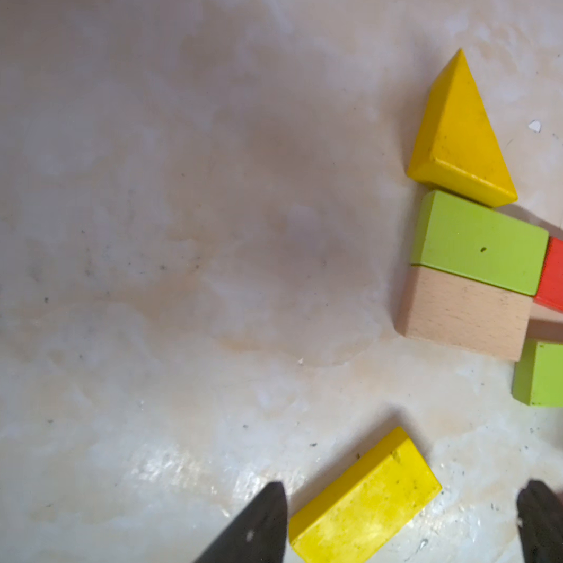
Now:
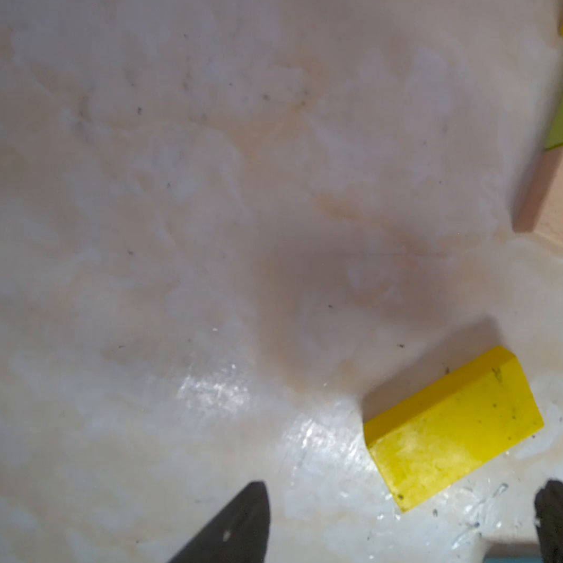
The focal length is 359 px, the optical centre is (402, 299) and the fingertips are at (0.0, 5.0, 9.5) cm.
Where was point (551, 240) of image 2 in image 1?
[422, 339]
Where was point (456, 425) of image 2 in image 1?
[367, 506]
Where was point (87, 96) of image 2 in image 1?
out of view
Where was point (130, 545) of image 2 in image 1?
out of view
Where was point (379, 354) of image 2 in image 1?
[295, 456]
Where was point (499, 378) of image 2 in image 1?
[397, 459]
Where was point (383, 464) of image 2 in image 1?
[307, 555]
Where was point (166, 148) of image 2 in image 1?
[75, 326]
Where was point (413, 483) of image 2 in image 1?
out of view
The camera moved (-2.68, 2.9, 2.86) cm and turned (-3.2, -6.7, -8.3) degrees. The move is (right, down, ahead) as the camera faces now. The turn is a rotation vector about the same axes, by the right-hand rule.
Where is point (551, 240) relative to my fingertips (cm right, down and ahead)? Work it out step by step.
In image 1: (422, 339)
Lens distortion: small
With the camera's turn undone = (422, 339) rotated by (3.2, 6.7, 8.3) degrees = (460, 325)
Shift in x = 460 − 551 = -91 px
Pixels from centre = 460 − 402 = 58 px
Depth = (focal length × move right − pixels from centre × move ahead) / shift = (359 × (-2.68) − 58 × 2.86) / (-91) = (-962.12 − 165.88) / (-91) = -1128 / (-91) = 12.4 cm
Right of the camera = (x − centre x) × depth / focal length = (551 − 402) × 12.4 / 359 = 5.1 cm
Down from the camera = (y − centre y) × depth / focal length = (240 − 299) × 12.4 / 359 = -2.0 cm
Offset = (right, down, depth) − fingertips = (5.1, -2.0, 12.4) − (0.0, 5.0, 9.5) = (5.1, -7.0, 2.9) cm
Would the fingertips close on that exact spot? no
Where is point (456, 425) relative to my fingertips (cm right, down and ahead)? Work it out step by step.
In image 1: (367, 506)
Lens distortion: small
With the camera's turn undone = (367, 506) rotated by (3.2, 6.7, 8.3) degrees = (382, 475)
Shift in x = 382 − 456 = -74 px
Pixels from centre = 382 − 402 = -20 px
Depth = (focal length × move right − pixels from centre × move ahead) / shift = (359 × (-2.68) − (-20) × 2.86) / (-74) = (-962.12 − (-57.2)) / (-74) = -904.92 / (-74) = 12.2 cm
Right of the camera ≈ 1.8 cm
Down from the camera ≈ 4.0 cm
Offset = (right, down, depth) − fingertips = (1.8, 4.0, 12.2) − (0.0, 5.0, 9.5) = (1.8, -1.0, 2.7) cm
Would the fingertips close on that exact spot? no
